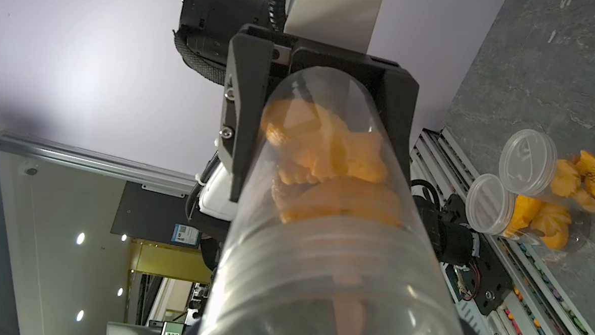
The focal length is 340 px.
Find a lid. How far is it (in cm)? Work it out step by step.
Location: (530, 154)
Opposite edges: (501, 154), (555, 171)
Size in the image = sqrt((555 - 501)^2 + (171 - 154)^2) = 57 px
Real size: about 5.8 cm
Depth = focal length * real size / size in the image = 340 * 5.8 / 57 = 34.6 cm
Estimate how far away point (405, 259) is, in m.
0.076
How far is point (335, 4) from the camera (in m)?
0.176
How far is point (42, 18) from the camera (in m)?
0.637
